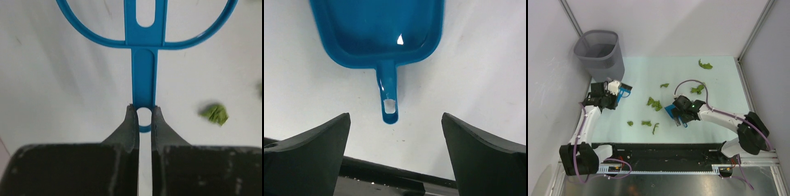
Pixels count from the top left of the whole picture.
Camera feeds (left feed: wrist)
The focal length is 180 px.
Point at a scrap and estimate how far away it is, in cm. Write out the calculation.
Pixel: (214, 113)
Opposite edges: (206, 106), (226, 120)
Span in the image = √((226 − 206)² + (120 − 106)²) = 24 px
Physical span ≈ 3.4 cm
Distance = focal length × physical span / span in the image = 180 × 3.4 / 24 = 25.5 cm
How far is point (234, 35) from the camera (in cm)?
24.1
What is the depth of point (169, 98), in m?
0.26
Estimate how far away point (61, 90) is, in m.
0.27
